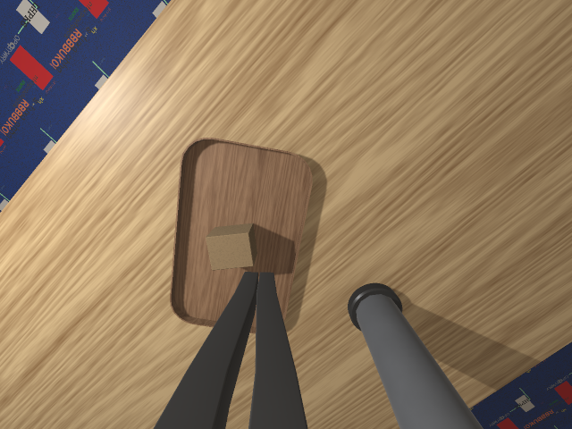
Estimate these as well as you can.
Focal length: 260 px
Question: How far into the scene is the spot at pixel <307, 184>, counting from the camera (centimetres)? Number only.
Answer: 40.9

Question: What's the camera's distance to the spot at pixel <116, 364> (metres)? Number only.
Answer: 0.493

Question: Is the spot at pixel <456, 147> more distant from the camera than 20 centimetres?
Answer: Yes.

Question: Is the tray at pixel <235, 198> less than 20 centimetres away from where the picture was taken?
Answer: No.

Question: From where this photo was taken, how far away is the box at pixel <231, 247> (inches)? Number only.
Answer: 14.9

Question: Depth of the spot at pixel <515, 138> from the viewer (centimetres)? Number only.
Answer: 39.5

